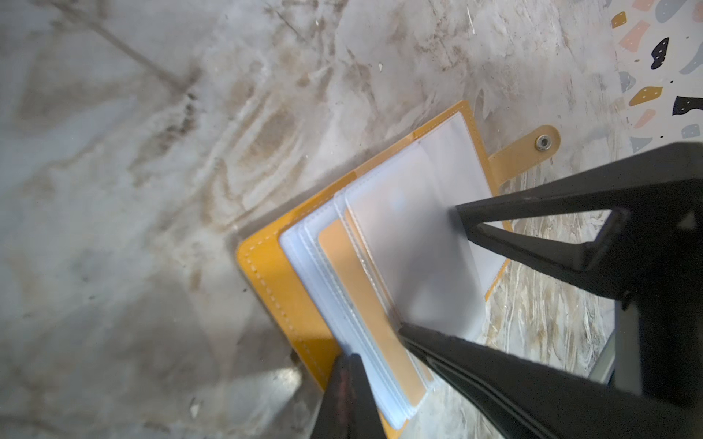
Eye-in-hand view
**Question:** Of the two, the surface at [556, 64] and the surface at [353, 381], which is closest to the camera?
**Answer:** the surface at [353, 381]

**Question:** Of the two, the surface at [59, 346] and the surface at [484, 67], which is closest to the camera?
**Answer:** the surface at [59, 346]

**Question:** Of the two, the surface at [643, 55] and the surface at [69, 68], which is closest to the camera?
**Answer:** the surface at [69, 68]

